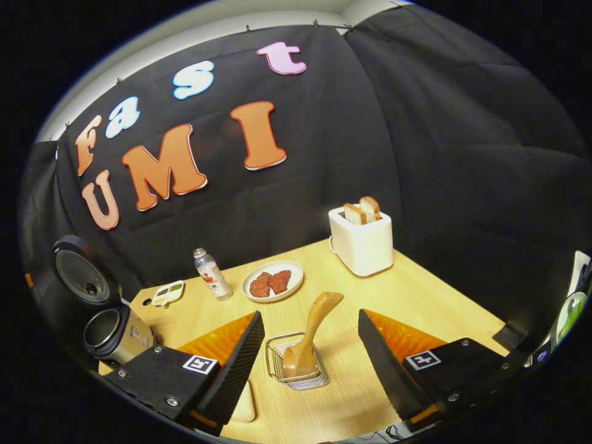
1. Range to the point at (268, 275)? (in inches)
About 25.1 inches
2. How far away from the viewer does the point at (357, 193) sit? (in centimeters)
About 83.7 centimeters
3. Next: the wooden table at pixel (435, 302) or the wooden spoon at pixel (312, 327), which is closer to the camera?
The wooden spoon
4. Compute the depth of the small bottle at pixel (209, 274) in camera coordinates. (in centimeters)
About 53.4 centimeters
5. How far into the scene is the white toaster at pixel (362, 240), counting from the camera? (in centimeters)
About 45.8 centimeters
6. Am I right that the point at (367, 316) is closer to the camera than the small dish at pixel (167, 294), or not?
Yes
